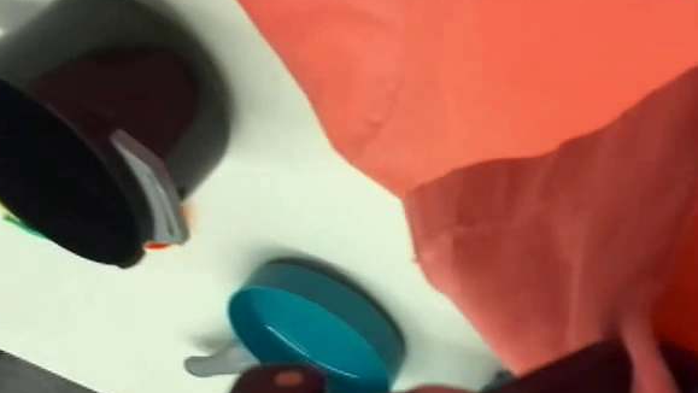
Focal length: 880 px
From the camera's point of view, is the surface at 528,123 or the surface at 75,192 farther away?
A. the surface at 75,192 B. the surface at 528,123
A.
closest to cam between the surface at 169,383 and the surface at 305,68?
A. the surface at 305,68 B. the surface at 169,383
A.
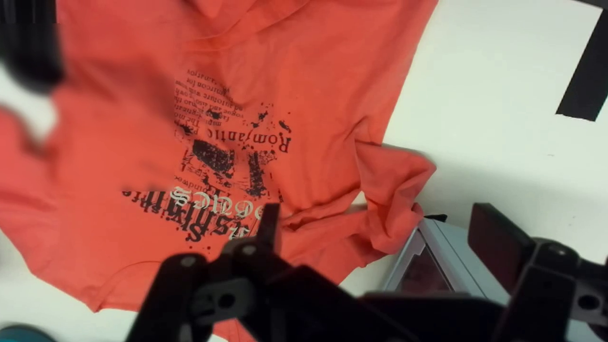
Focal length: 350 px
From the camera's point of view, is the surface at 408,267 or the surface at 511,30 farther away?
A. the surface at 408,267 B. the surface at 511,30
A.
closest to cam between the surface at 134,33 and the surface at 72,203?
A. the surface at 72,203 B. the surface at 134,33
B.
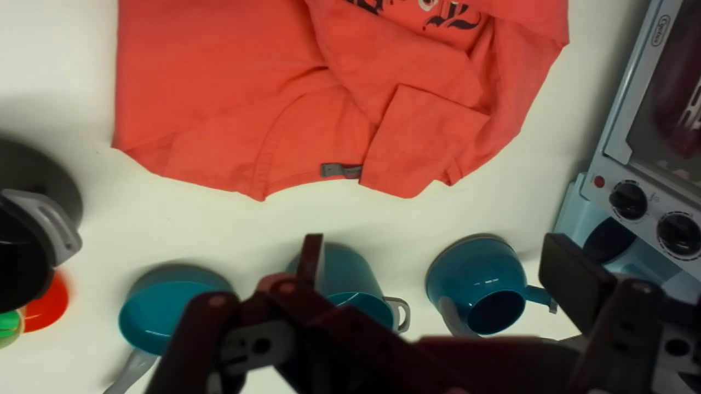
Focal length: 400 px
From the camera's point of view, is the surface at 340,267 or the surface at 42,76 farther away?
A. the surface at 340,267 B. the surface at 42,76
A.
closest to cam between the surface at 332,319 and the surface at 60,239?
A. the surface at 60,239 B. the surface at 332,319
B.
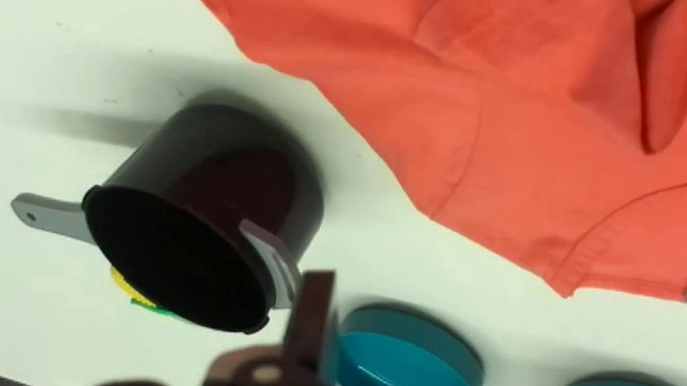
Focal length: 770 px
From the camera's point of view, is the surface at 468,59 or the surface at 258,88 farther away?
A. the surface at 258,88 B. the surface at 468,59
A.
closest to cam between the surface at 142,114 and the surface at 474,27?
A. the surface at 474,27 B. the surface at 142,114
A.
